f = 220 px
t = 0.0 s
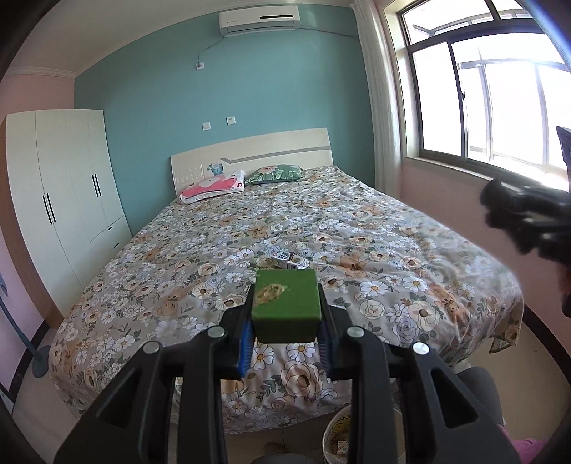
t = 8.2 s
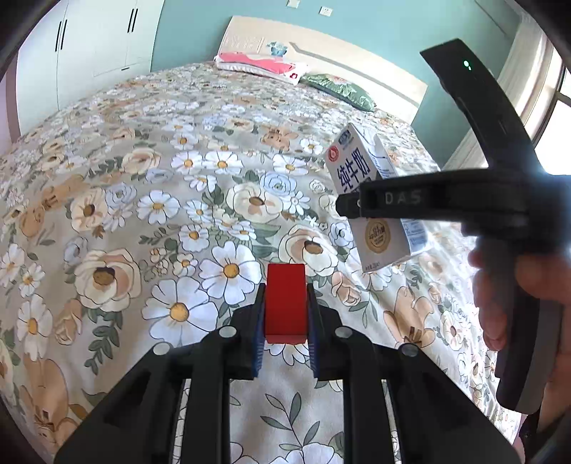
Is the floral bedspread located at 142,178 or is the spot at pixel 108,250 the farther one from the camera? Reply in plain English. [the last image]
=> Given the floral bedspread located at 142,178 and the spot at pixel 108,250, the farther one from the lens is the floral bedspread located at 142,178.
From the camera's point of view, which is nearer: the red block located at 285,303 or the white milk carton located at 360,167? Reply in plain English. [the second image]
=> Of the red block located at 285,303 and the white milk carton located at 360,167, the one in front from the camera's view is the red block.
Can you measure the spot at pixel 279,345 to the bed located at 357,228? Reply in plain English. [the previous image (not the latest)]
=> The distance of the spot at pixel 279,345 from the bed located at 357,228 is about 0.66 meters.
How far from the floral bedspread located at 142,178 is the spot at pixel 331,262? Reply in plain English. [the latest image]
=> The direct distance between the spot at pixel 331,262 and the floral bedspread located at 142,178 works out to 0.33 meters.
